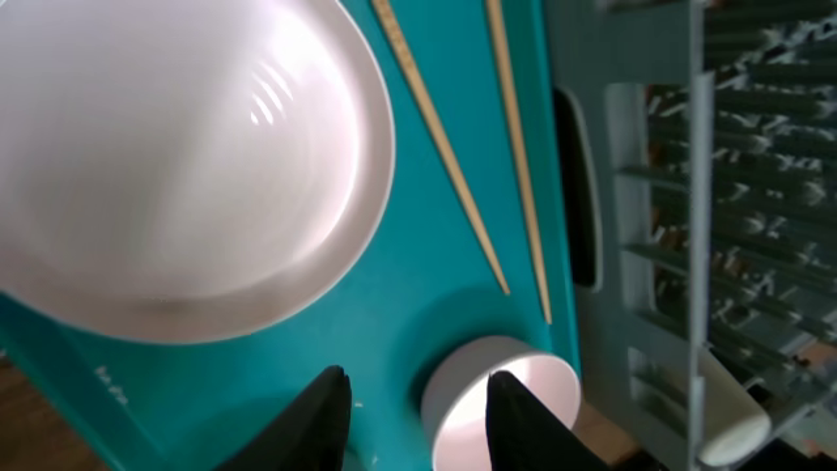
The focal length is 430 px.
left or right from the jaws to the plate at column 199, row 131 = left
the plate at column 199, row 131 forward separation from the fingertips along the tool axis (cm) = 13.0
